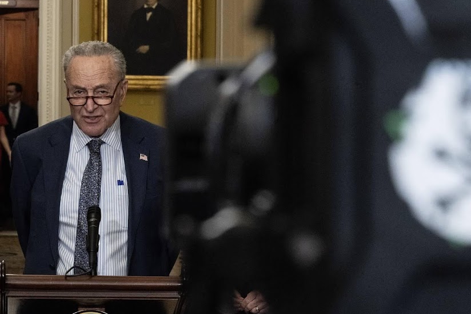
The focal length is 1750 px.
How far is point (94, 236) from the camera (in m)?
3.91
